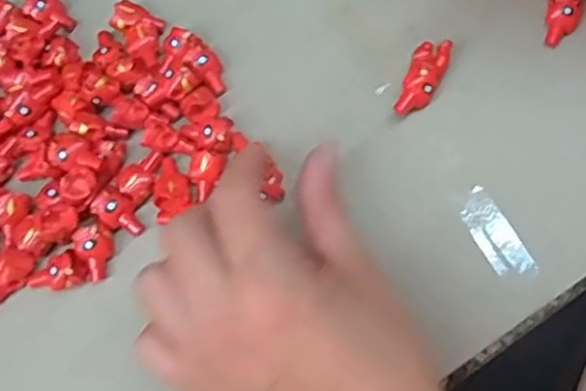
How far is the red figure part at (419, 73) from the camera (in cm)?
32.2
